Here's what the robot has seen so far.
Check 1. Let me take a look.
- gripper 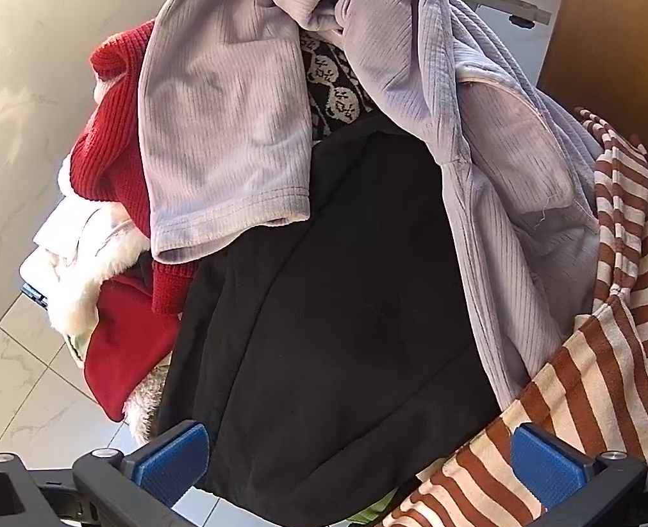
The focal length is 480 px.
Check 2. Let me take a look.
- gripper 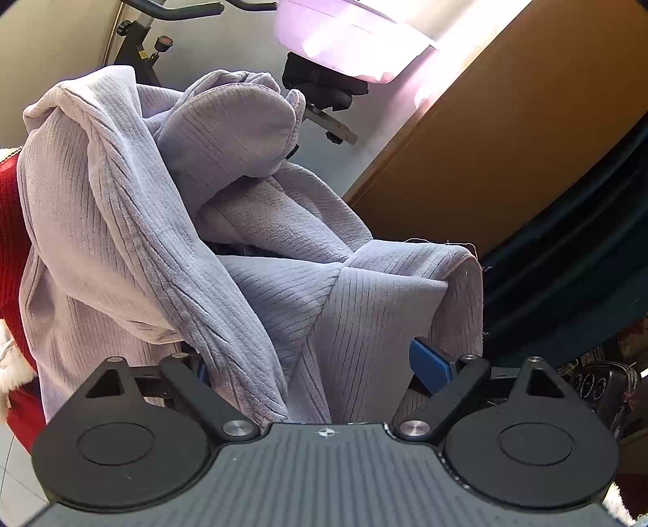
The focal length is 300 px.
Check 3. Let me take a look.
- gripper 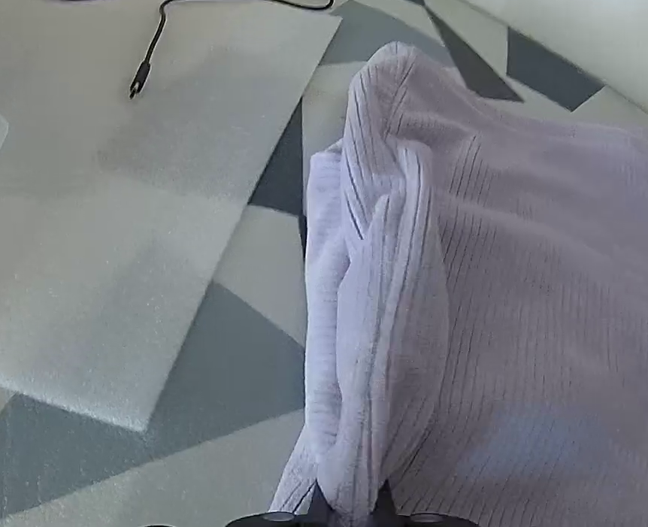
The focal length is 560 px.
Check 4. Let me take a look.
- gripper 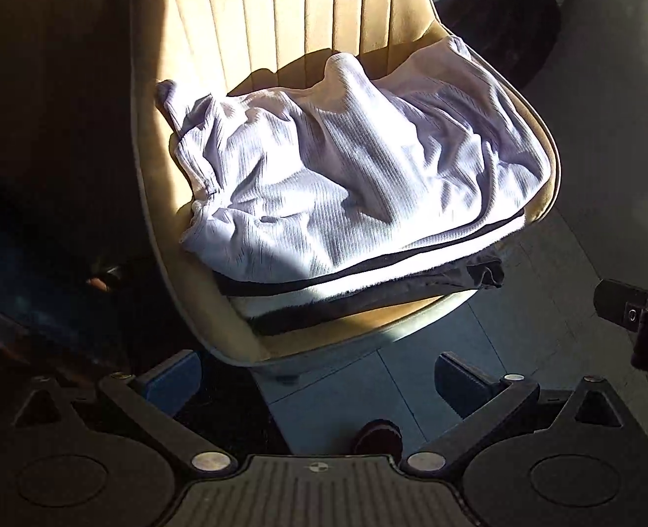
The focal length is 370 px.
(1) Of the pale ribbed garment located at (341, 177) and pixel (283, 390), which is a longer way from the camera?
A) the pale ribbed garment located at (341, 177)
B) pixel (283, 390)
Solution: B
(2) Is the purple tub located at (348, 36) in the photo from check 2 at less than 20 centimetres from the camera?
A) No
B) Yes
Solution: A
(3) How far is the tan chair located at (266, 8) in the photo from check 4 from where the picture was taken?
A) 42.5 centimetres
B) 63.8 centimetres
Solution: A
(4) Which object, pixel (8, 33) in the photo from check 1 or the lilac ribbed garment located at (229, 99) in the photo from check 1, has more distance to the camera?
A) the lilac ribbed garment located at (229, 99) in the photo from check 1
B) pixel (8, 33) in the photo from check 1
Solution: B
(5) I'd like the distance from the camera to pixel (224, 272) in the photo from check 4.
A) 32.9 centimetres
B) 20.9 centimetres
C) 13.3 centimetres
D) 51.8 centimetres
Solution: A
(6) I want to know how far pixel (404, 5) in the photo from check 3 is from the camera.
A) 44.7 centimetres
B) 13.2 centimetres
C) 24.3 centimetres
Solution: A
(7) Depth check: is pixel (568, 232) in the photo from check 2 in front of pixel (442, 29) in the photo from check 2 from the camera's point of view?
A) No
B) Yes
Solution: B
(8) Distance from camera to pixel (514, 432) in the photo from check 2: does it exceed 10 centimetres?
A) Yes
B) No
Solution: B
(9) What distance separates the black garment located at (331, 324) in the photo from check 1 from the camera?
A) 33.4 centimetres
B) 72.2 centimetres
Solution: A
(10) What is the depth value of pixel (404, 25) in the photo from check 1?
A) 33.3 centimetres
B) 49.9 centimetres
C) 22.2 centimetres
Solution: A
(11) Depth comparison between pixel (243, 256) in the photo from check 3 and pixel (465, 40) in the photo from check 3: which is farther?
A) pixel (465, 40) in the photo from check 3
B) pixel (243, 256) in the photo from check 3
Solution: A
